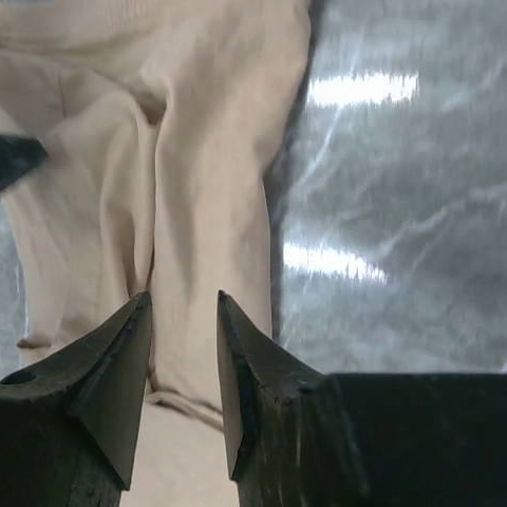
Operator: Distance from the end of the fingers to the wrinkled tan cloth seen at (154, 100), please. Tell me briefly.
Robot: The fingertips are 10.4 cm from the wrinkled tan cloth seen at (154, 100).
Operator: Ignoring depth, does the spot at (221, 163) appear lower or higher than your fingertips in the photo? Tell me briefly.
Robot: The spot at (221, 163) is higher in the photo.
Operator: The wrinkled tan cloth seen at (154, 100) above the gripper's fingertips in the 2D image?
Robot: Yes.
